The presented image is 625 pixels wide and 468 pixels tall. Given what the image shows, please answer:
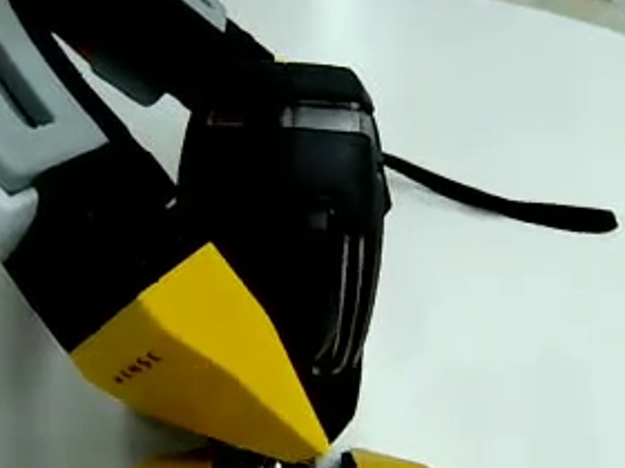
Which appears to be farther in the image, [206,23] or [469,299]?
[469,299]

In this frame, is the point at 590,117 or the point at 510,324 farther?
the point at 590,117

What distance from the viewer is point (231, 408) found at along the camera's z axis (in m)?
0.08

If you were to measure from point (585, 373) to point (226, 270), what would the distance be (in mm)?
155

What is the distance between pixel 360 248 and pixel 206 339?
0.115 feet

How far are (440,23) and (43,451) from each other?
1.392 feet

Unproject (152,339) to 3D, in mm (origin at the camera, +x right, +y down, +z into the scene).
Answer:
(-25, 17, 70)

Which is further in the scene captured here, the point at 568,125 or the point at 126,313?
the point at 568,125

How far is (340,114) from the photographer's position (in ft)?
0.32

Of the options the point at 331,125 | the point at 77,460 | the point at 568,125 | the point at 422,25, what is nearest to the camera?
the point at 331,125

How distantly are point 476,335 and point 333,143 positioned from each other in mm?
112

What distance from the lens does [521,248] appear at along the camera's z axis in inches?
7.96

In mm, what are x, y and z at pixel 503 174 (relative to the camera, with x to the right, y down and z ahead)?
(102, -31, 237)

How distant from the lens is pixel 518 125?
0.899ft

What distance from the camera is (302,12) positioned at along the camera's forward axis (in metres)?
0.37

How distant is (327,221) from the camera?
8.9cm

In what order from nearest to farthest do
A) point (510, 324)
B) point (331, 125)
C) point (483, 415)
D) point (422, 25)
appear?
point (331, 125) → point (483, 415) → point (510, 324) → point (422, 25)

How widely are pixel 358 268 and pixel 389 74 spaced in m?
0.24

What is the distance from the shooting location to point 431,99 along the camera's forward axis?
0.29 metres

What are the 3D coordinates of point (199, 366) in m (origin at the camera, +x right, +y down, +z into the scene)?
(-0.018, 0.022, 0.074)

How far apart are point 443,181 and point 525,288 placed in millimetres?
66

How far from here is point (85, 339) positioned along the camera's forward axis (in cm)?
7.1

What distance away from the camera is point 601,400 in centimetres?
15.1
